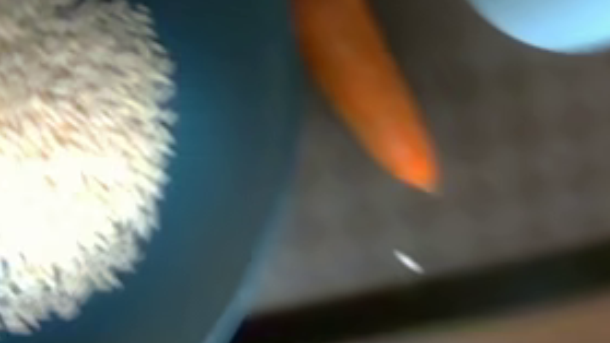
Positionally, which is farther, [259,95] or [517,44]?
[517,44]

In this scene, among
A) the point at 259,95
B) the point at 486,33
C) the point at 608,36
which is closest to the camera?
the point at 259,95

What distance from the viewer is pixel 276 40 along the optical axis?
0.498ft

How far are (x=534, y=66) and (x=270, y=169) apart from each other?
97mm

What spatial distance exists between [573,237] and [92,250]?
14.3cm

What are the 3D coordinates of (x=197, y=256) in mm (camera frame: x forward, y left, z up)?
(182, 28, -22)

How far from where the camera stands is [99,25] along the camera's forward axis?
0.610 feet

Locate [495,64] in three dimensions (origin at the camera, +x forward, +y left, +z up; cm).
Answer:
(21.0, -5.5, 3.1)

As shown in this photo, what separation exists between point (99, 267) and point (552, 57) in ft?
0.470

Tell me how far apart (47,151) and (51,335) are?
5.1cm

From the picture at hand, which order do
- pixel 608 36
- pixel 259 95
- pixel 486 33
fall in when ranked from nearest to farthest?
pixel 259 95
pixel 608 36
pixel 486 33

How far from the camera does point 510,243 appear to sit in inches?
8.59

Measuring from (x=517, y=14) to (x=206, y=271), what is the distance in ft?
0.342

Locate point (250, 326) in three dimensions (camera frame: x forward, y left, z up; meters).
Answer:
(0.208, 0.016, -0.045)

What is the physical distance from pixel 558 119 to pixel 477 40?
3.5cm

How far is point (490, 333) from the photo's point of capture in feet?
0.730

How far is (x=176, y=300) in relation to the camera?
0.180 metres

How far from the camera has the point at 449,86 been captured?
0.208 metres

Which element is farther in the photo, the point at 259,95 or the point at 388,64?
the point at 388,64

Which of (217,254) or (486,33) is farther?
(486,33)

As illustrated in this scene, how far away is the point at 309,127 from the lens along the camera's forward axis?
0.203 meters

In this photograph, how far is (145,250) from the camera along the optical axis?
193mm

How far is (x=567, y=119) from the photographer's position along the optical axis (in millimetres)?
216
